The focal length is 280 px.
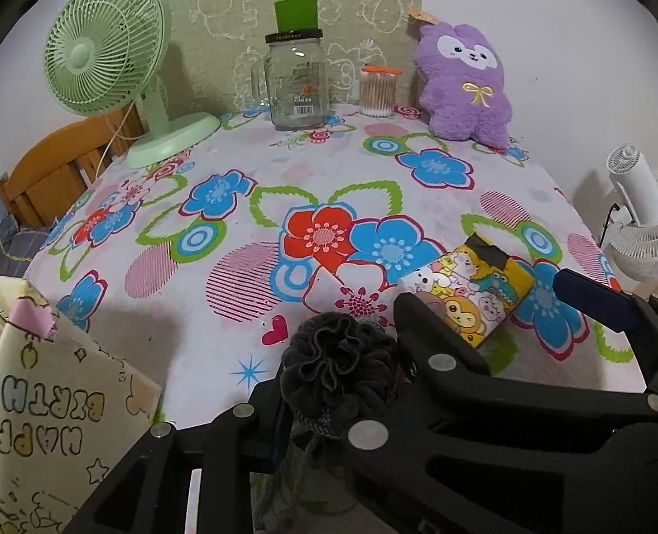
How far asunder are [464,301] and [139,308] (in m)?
0.205

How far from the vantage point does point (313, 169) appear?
0.261 metres

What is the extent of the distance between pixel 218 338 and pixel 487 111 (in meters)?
0.384

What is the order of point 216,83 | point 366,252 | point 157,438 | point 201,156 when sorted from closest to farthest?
point 157,438 < point 366,252 < point 201,156 < point 216,83

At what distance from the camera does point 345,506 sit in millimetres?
87

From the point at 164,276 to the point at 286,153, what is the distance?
0.190 metres

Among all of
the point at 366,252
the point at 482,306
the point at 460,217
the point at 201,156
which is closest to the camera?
the point at 482,306

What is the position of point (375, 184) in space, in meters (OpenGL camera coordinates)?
(0.041, 0.074, -0.239)

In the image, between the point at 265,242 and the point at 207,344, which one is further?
the point at 265,242

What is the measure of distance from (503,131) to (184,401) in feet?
1.440

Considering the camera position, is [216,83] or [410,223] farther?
[216,83]

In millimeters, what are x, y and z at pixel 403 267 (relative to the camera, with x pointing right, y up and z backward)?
(47, 0, -173)

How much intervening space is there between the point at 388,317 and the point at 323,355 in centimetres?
8.0

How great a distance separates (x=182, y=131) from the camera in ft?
1.157

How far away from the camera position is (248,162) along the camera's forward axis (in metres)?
0.286

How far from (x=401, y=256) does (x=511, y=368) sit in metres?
0.099

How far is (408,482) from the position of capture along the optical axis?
1.58 inches

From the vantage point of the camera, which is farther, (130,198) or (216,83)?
(216,83)

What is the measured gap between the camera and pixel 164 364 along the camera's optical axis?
13.5 centimetres

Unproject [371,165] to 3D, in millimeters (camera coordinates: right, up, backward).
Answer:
(41, 101, -262)

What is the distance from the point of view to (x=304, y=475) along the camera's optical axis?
0.097 m

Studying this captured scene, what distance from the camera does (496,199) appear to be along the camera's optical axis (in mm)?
225

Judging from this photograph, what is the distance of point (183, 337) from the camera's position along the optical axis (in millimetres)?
146
